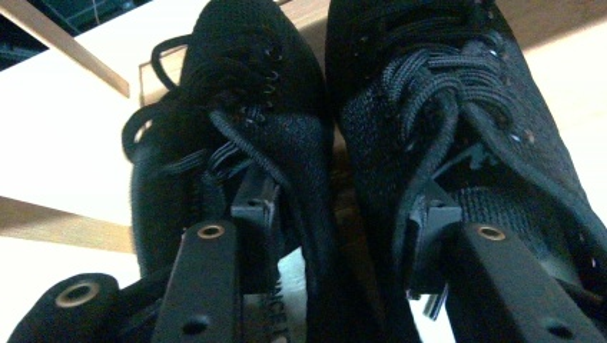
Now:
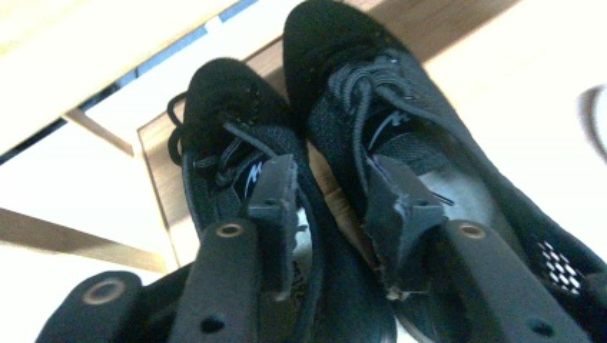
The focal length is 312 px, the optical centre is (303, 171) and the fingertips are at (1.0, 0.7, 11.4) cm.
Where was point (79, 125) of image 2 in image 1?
[61, 52]
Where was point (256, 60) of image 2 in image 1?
[296, 4]
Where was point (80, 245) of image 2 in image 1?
[15, 221]
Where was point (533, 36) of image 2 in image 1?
out of view
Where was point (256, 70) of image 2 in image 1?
[292, 19]
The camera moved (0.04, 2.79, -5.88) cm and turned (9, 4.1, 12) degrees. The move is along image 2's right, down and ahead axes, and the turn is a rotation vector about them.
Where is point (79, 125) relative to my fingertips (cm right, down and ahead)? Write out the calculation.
In image 1: (61, 52)
Lens distortion: small
With the camera's turn undone = (61, 52) rotated by (-9, -4.1, -12) degrees = (17, 155)
Shift in x = 17 - 79 = -62 px
Pixels from centre = 17 - 303 = -286 px
Depth = (focal length · move right - pixels from centre · move ahead) / shift = (312 · 0.04 - (-286) · (-5.88)) / (-62) = (12.48 - 1681.68) / (-62) = -1669.2 / (-62) = 26.9 cm
Right of the camera ≈ -19.6 cm
Down from the camera ≈ -4.1 cm
Offset = (right, down, depth) - fingertips = (-19.6, -4.1, 26.9) - (1.0, 0.7, 11.4) = (-20.6, -4.8, 15.5) cm
Would closing now pinch that exact spot? no
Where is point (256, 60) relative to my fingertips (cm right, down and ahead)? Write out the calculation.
In image 1: (296, 4)
Lens distortion: small
With the camera's turn undone = (296, 4) rotated by (-9, -4.1, -12) degrees = (247, 68)
Shift in x = 247 - 256 = -9 px, too small to triangulate
Estimated depth ≈ 31.7 cm
Right of the camera = (x - centre x) · depth / focal length = (256 - 303) · 31.7 / 312 = -4.8 cm
Down from the camera = (y - centre y) · depth / focal length = (60 - 171) · 31.7 / 312 = -11.3 cm
Offset = (right, down, depth) - fingertips = (-4.8, -11.3, 31.7) - (1.0, 0.7, 11.4) = (-5.8, -12.0, 20.3) cm
Would closing now pinch that exact spot? no
